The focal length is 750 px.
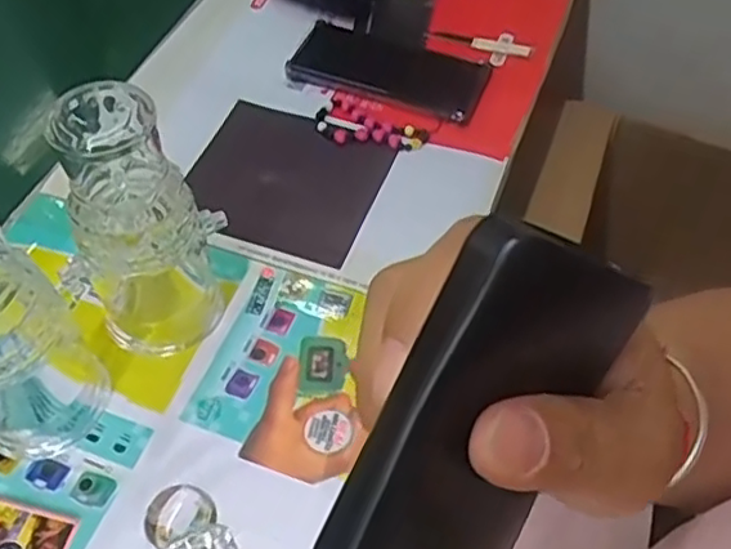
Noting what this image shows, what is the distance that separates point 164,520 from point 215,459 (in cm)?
24.1

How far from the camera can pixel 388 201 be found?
647 millimetres

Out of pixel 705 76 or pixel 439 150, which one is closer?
pixel 439 150

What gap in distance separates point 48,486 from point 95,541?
0.153 ft

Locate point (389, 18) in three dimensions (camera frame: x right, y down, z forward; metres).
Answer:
(0.022, -0.235, 0.700)

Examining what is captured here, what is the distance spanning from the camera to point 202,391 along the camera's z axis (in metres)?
0.474

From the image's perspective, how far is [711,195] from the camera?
2.717ft

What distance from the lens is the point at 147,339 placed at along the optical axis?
19.18 inches

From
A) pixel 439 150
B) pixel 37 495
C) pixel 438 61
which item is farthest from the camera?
pixel 438 61

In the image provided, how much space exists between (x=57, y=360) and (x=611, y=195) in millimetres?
651

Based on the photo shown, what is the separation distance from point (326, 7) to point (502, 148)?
230 mm

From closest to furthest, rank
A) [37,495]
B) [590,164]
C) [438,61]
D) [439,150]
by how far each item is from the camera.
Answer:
1. [37,495]
2. [439,150]
3. [438,61]
4. [590,164]

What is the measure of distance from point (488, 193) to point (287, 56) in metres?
0.213

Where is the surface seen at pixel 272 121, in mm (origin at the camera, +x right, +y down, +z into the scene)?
(-78, -126, 624)

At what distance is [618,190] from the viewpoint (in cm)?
87.0

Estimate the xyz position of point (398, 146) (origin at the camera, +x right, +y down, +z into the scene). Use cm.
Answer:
(2.6, -10.3, 60.6)

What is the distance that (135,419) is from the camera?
461 mm

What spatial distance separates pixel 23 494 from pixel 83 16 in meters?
0.739

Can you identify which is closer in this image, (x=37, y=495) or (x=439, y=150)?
(x=37, y=495)

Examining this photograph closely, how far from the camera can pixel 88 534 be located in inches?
16.44

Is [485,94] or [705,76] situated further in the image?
[705,76]

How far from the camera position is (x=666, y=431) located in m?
0.188

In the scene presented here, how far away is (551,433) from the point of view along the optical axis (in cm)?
16.3
